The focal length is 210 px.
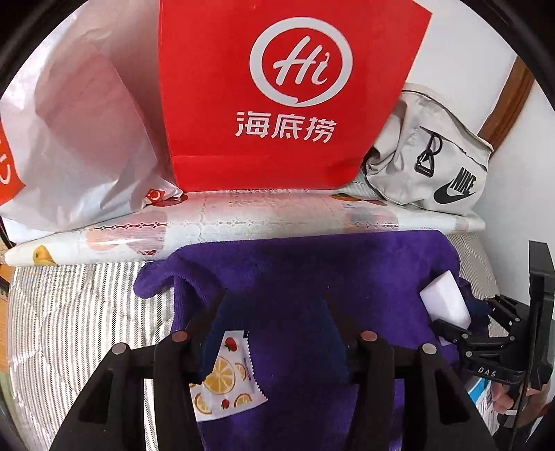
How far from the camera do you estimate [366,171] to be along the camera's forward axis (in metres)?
0.30

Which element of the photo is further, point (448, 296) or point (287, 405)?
point (448, 296)

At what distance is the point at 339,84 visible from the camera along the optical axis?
0.14 meters

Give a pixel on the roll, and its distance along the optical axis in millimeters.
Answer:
(242,218), 181 millimeters

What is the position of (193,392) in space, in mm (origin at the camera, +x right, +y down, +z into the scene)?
(-51, 95, 103)

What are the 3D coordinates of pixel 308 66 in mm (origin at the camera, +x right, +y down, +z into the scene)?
(27, -139, 125)

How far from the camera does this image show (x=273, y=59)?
0.12m

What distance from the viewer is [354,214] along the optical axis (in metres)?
0.21

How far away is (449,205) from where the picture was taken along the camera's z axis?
10.41 inches

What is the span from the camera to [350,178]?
0.853ft

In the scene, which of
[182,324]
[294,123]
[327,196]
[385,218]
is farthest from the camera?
[327,196]

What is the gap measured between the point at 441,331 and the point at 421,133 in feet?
0.82

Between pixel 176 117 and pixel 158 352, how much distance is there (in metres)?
0.18

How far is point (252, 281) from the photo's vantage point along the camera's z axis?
178mm

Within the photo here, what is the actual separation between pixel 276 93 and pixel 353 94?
0.07 m

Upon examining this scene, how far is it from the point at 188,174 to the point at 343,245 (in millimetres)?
176

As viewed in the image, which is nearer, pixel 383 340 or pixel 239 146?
pixel 383 340

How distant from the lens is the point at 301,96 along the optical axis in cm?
15.1

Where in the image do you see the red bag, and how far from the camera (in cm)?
(277, 86), 14.0 cm
